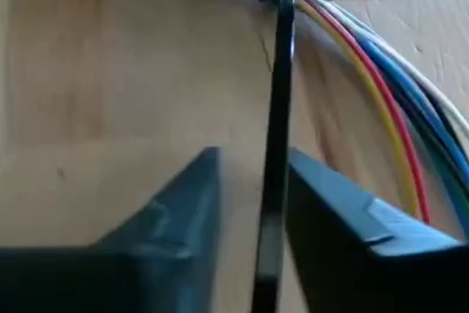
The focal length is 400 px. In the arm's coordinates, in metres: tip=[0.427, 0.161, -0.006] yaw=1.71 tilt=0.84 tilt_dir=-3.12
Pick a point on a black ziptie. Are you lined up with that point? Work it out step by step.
Black ziptie: at (281, 72)
Where the gripper would land, going straight down: (251, 173)
Gap right in the picture ≈ 0.007 m
Gap up in the picture ≈ 0.028 m
Picture right, in the arm's axes = (cos(yaw), sin(yaw)) = (cos(1.71), sin(1.71)) = (-0.139, 0.990)
Picture up, in the arm's axes = (-sin(yaw), cos(yaw)) = (-0.990, -0.139)
Move = gap right × picture right + gap up × picture up = 0.007 × (-0.139, 0.990) + 0.028 × (-0.990, -0.139) = (-0.029, 0.003) m
New position = tip + move = (0.427, 0.161) + (-0.029, 0.003) = (0.398, 0.164) m
Length of the move = √((-0.029)² + 0.003²) = 0.029 m
Lined up (within 0.02 m)? 0.029 ≥ 0.02, so no
